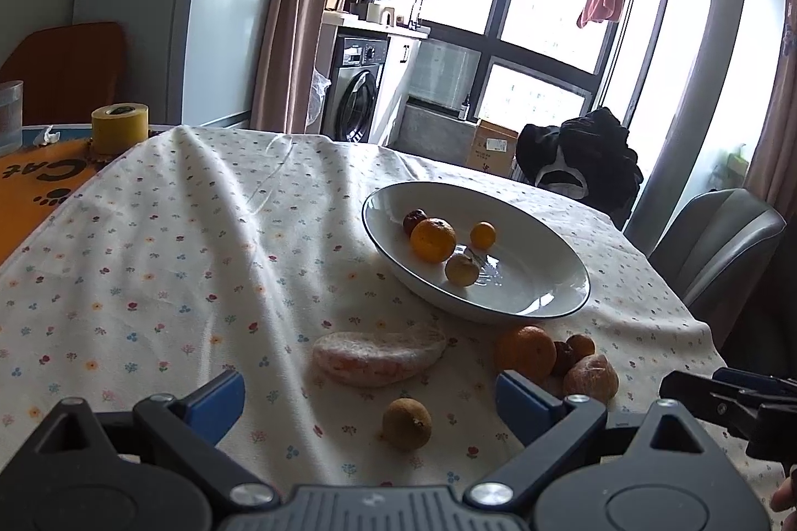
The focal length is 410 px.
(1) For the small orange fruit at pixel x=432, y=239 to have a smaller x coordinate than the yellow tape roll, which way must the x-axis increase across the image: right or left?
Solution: left
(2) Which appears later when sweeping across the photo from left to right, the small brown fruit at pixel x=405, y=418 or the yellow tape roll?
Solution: the small brown fruit
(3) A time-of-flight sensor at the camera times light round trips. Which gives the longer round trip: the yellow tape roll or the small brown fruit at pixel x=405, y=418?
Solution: the yellow tape roll
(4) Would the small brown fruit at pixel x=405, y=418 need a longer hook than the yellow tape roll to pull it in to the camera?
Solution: no
